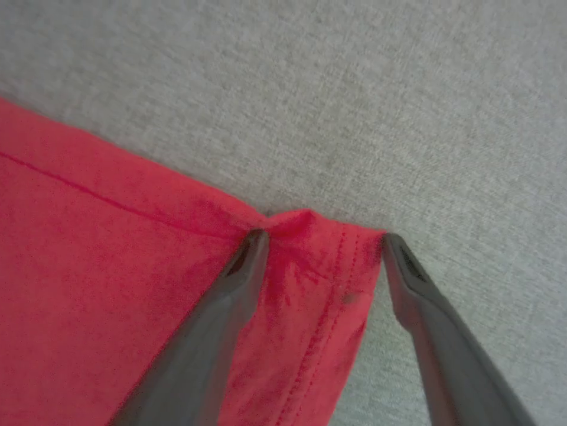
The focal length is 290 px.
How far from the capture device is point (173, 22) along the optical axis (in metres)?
0.09

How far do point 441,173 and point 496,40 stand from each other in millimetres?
56

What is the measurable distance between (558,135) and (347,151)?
3.55 inches

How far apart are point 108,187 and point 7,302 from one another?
0.150ft

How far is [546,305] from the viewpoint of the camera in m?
0.11

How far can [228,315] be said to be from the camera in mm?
72

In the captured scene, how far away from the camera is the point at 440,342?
0.203 feet

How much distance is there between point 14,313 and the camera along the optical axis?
3.64 inches

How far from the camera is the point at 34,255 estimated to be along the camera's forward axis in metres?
0.09

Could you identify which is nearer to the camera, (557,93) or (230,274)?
(230,274)

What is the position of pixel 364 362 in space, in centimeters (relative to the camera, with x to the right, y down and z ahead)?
(2.9, 5.4, 10.2)

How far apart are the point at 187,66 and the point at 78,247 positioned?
0.06 m

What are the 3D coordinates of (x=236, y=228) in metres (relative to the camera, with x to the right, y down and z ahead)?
(-0.015, 0.005, 0.096)

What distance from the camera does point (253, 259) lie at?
0.09 m

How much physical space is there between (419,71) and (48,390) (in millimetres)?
160

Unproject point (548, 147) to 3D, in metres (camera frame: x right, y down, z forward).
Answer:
(0.106, -0.026, 0.105)

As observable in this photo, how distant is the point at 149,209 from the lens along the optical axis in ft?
0.31

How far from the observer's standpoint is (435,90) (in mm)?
99

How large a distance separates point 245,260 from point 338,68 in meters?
0.07
